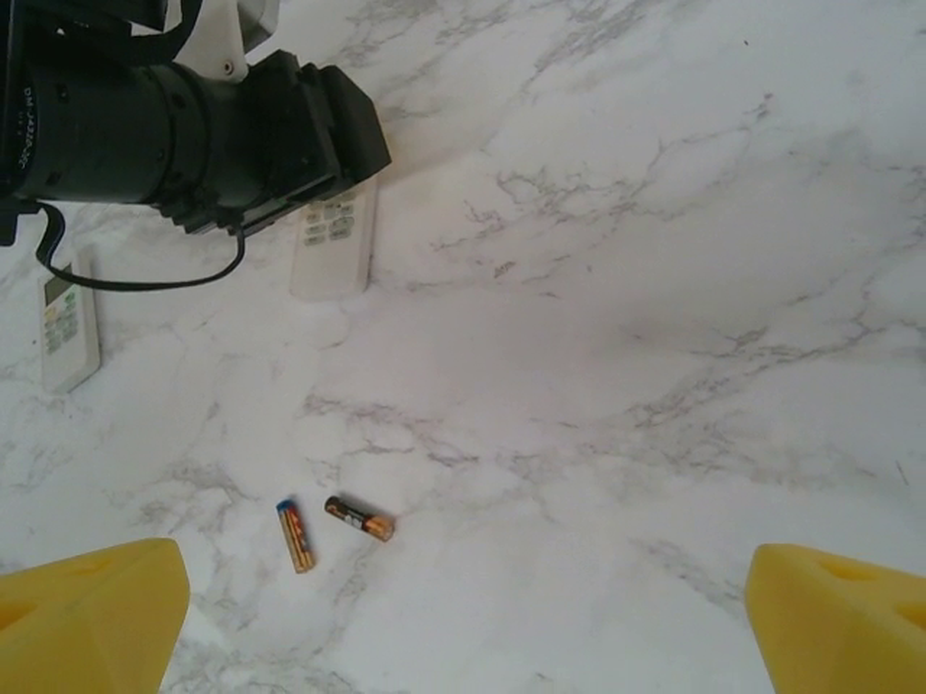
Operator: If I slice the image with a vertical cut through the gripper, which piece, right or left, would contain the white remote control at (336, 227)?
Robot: Left
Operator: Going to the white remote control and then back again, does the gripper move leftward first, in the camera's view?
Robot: Yes
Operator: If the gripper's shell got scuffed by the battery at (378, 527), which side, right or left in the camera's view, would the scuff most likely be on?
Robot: Left
